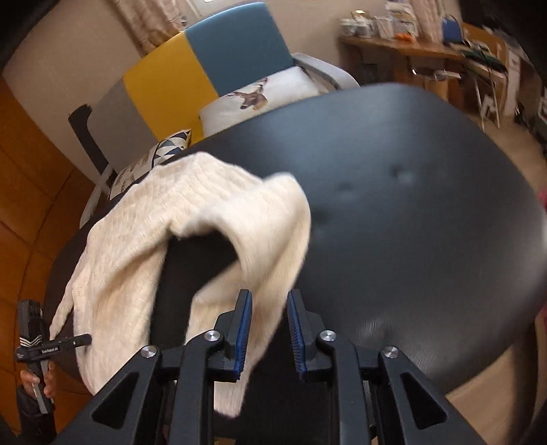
Q: Looking at this photo, what's the depth of the spot at (155, 306) (millimetres)? Answer in JSON.
A: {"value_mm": 231}
Q: Distance of the round black table located at (427, 212) from the lens (millimetres)? Answer in JSON.
A: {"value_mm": 168}
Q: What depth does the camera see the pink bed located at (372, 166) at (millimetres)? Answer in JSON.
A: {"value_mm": null}
Q: Checking: how far is the spot at (393, 99) from my camera right now (millimetres)? Answer in JSON.
A: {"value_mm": 270}
